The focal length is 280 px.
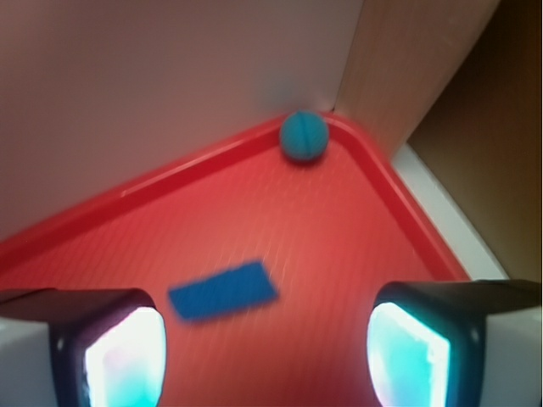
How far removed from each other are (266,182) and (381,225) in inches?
4.23

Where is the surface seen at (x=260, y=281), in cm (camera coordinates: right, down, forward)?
(0.2, 5.7, 21.3)

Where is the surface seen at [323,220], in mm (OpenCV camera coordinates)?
(57, 12, 244)

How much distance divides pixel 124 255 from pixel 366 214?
0.700 feet

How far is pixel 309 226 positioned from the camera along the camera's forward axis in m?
0.242

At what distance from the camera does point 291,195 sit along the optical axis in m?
0.253

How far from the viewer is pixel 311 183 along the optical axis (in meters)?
0.256

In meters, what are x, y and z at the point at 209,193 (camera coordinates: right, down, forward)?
(-0.044, -0.013, 0.256)

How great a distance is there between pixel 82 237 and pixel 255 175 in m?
0.166

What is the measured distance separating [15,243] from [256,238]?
0.219m

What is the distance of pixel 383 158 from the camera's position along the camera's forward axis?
0.243 m

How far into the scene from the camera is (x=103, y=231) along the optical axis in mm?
245

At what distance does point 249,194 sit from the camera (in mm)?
254

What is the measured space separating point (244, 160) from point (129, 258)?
0.134 metres

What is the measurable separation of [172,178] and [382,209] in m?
0.189

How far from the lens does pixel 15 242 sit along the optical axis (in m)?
0.237

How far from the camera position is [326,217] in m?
0.245

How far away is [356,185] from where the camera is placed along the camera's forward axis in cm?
25.4
